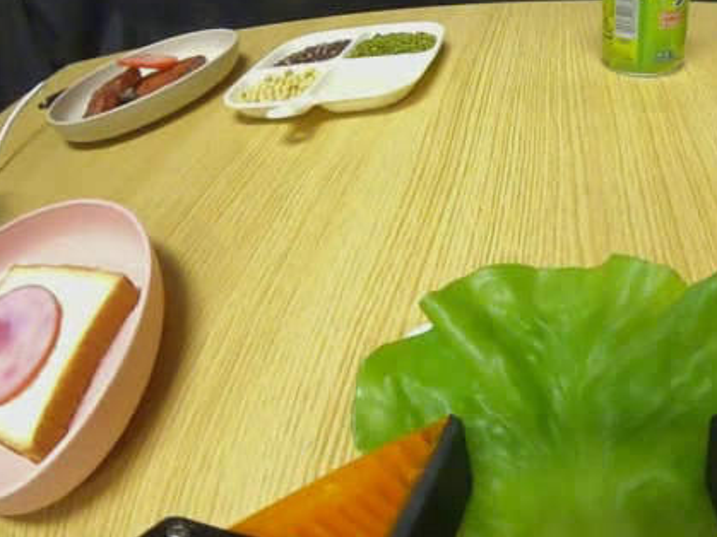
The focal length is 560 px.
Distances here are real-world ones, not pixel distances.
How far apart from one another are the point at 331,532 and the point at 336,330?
12.3cm

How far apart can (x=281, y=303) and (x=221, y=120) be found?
25.8 cm

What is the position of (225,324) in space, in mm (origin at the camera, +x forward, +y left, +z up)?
(238, 59, -28)

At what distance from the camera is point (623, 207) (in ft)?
0.78

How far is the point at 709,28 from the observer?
40.5cm

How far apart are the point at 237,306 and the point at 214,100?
1.003ft

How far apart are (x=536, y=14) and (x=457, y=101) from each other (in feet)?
0.79

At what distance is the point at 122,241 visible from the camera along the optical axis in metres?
0.28

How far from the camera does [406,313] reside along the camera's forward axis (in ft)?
0.72

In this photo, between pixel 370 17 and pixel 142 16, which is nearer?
pixel 370 17

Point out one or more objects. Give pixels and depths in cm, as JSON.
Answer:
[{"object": "pink plate", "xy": [122, 250], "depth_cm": 27.9}, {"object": "greens", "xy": [577, 421], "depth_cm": 13.9}]

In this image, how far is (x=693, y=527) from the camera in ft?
0.35

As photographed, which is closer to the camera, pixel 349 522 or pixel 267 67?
pixel 349 522

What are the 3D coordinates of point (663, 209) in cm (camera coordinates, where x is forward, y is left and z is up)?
(23.0, -14.0, 3.0)

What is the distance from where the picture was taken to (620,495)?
12.2 centimetres

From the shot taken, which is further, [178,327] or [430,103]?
[430,103]

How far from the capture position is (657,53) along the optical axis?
32.8 centimetres

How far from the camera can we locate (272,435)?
18.6 cm
